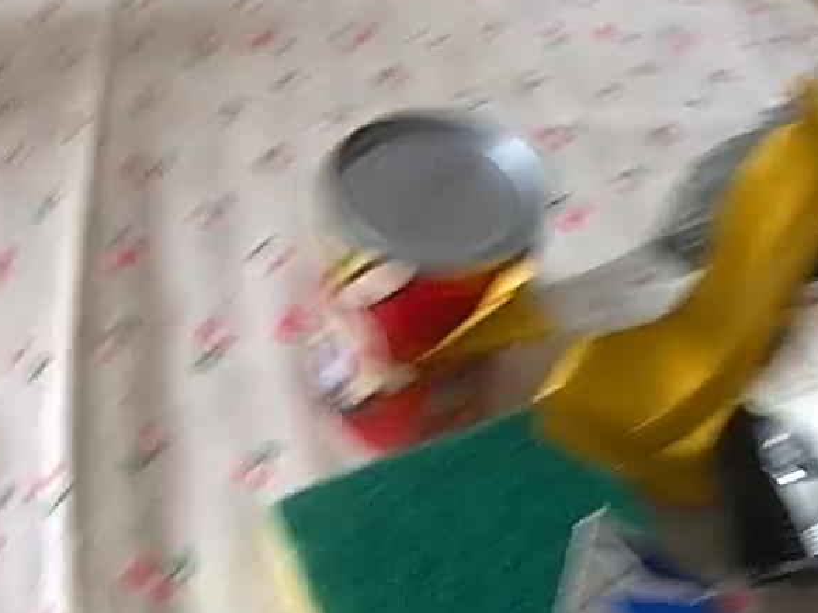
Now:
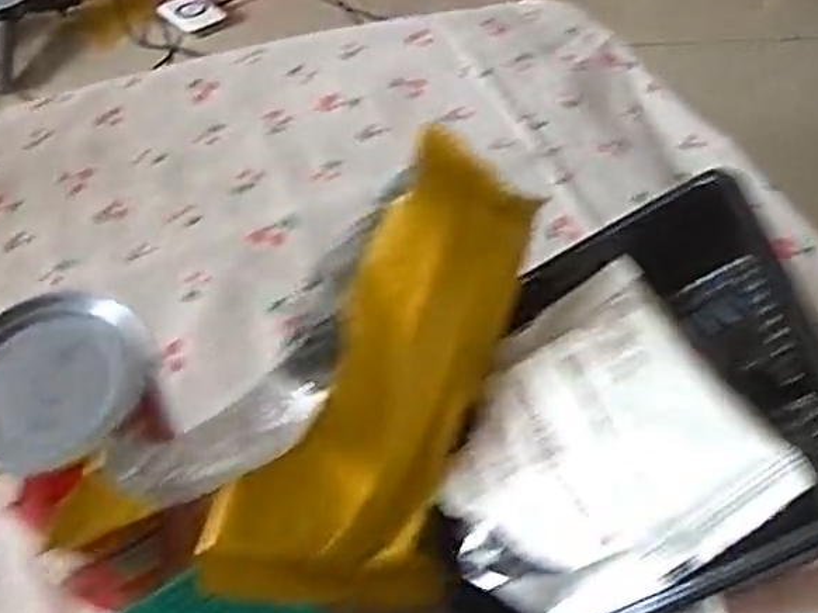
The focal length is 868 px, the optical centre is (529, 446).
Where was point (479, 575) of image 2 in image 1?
[779, 470]
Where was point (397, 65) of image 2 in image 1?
[669, 15]
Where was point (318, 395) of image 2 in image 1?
[687, 279]
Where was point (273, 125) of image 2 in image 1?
[552, 39]
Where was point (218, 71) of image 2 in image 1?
out of view
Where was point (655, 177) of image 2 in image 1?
out of view
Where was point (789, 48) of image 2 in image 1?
out of view
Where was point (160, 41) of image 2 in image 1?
out of view
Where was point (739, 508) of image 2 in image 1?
out of view
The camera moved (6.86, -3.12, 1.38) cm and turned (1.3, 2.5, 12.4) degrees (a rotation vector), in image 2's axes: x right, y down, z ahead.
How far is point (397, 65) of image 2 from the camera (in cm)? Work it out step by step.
In image 1: (669, 15)
Lens distortion: too large to triangulate
Estimated depth ≈ 38.3 cm
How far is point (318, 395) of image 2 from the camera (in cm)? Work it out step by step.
In image 1: (687, 279)
Lens distortion: small
Without the rotation = (687, 279) rotated by (-1.3, -2.5, -12.4) degrees = (611, 275)
Parallax in x = 611 - 318 = 293 px
Pixels from centre = 611 - 529 = 82 px
Depth = (focal length · move right - pixels from centre · move ahead) / parallax = (868 · 6.86 - 82 · 1.38) / 293 = (5954.48 - 113.16) / 293 = 5841.32 / 293 = 19.9 cm
